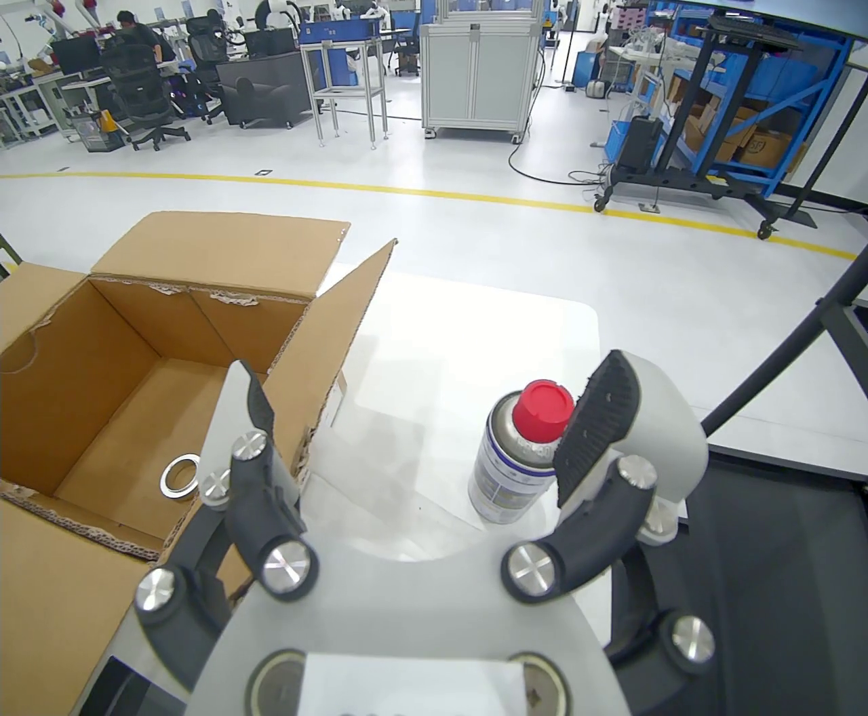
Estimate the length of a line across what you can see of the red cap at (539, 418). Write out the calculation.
Actual span ≈ 4.1 cm
Opposite edges: (529, 440), (556, 383)
Span in the image = √((556 - 529)² + (440 - 383)²) = 63 px
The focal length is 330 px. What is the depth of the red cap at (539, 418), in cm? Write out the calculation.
Distance from the camera = focal length × actual span / span in the image = 330 × 4.1 / 63 = 21.5 cm
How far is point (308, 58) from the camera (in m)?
2.63
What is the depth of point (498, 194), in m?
2.12
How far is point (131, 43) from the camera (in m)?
2.87
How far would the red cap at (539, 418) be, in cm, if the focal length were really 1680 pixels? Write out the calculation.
Distance from the camera = focal length × actual span / span in the image = 1680 × 4.1 / 63 = 109.3 cm
